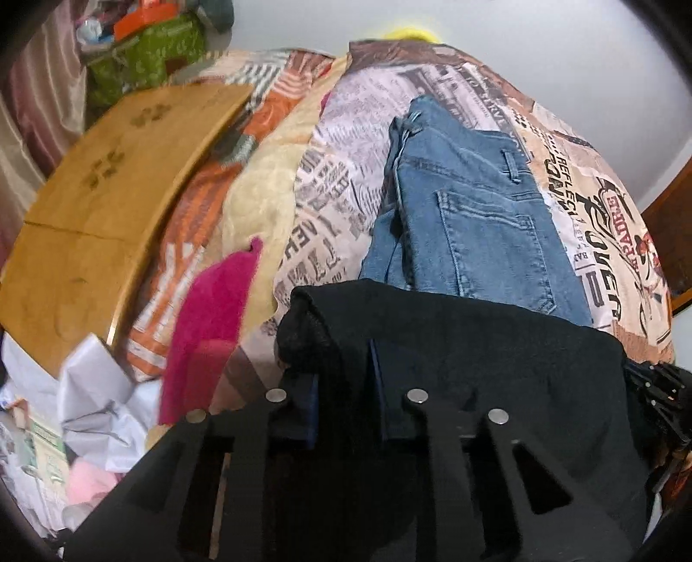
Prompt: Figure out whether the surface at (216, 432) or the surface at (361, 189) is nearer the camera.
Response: the surface at (216, 432)

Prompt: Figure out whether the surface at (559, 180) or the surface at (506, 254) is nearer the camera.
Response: the surface at (506, 254)

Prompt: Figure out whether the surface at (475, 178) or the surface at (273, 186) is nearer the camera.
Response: the surface at (273, 186)

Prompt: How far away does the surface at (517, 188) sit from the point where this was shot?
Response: about 25.2 centimetres

